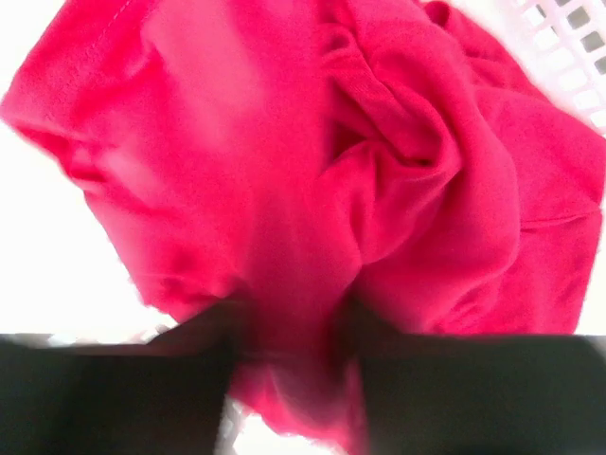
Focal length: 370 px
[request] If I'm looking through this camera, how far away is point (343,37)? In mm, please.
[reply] 126
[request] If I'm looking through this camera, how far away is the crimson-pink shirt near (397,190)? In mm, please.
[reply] 125
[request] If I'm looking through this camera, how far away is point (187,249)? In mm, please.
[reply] 138
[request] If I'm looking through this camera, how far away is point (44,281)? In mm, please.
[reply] 208
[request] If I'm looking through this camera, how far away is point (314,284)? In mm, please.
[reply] 117
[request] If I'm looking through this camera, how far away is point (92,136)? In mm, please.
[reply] 141
